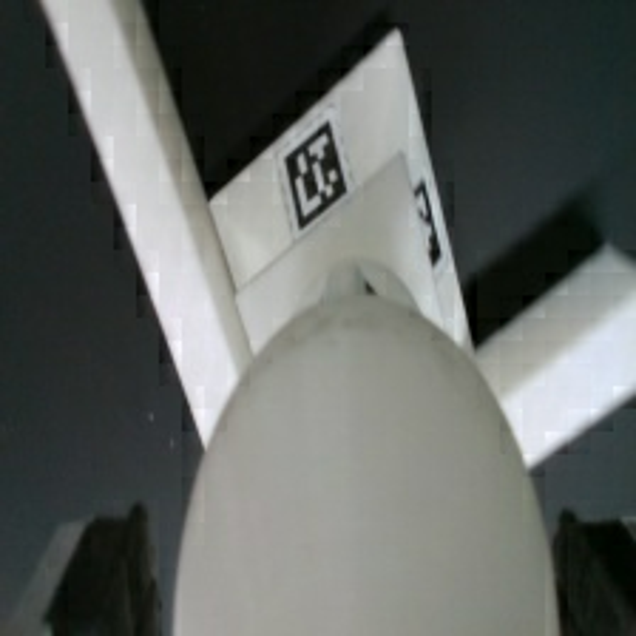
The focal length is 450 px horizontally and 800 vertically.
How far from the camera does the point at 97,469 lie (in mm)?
211

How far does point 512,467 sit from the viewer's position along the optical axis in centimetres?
6.7

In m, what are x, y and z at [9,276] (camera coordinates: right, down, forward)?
(-0.136, -0.009, 0.195)

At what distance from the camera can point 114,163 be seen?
0.519ft

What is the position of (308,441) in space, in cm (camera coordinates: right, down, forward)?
(-0.2, 1.0, 6.3)

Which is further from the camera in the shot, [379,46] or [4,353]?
[4,353]

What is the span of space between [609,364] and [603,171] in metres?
0.05

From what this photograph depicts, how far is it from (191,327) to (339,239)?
0.07 meters

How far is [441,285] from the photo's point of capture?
185 mm

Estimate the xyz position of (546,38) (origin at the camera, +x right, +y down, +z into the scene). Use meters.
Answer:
(0.090, -0.062, 0.182)

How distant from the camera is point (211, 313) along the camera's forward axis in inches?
6.67

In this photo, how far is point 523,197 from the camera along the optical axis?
193mm

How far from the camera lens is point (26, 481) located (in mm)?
212

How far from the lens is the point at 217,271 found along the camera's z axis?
0.18 meters

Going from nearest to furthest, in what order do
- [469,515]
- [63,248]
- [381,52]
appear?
1. [469,515]
2. [381,52]
3. [63,248]

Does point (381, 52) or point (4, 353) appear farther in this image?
point (4, 353)

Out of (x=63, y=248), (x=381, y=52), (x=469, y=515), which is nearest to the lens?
(x=469, y=515)

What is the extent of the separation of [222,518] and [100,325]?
0.522ft

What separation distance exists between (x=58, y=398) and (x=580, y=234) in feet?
0.78

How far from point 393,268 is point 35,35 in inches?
6.06

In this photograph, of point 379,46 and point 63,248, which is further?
point 63,248

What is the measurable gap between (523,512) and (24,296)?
8.18 inches

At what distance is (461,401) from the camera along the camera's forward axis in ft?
0.22
